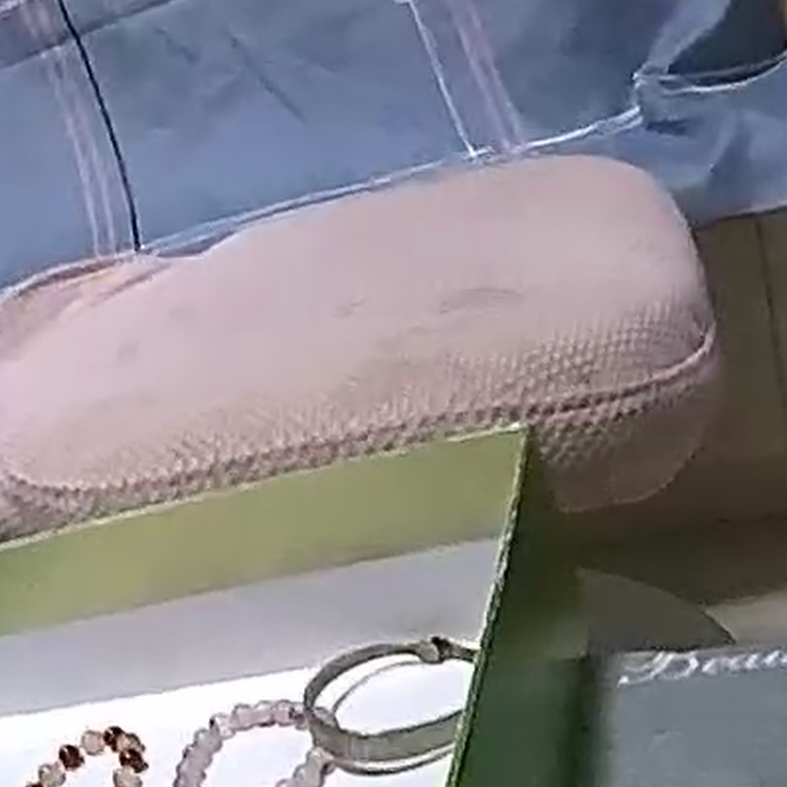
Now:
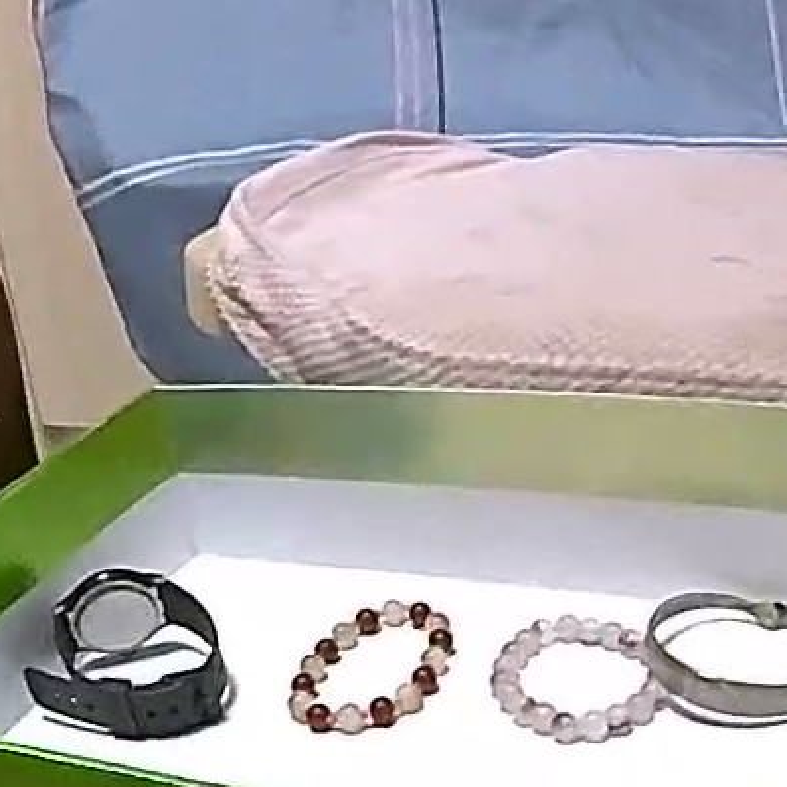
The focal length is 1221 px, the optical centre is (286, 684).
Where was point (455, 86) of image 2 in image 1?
[141, 191]
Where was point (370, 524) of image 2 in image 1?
[65, 663]
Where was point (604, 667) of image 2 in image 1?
[275, 745]
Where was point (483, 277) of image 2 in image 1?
[124, 399]
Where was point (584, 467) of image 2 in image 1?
[217, 562]
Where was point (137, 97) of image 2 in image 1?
out of view
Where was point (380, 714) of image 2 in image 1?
out of view
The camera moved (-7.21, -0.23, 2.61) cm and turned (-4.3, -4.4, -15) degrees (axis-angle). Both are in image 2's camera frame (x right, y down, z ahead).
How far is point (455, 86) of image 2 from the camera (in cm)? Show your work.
In image 1: (141, 191)
Lens distortion: too large to triangulate
Depth ≈ 95.4 cm
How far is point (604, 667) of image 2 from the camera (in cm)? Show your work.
In image 1: (275, 745)
Lens distortion: small
Corrected for the turn = (275, 745) rotated by (4.3, 4.4, 15) degrees = (364, 662)
Parallax in x = 364 - 604 = -240 px
Pixels from centre = 364 - 286 = 78 px
Depth = (focal length × move right - pixels from centre × move ahead) / parallax = (1221 × (-7.21) - 78 × 2.61) / (-240) = (-8803.41 - 203.58) / (-240) = -9006.99 / (-240) = 37.5 cm
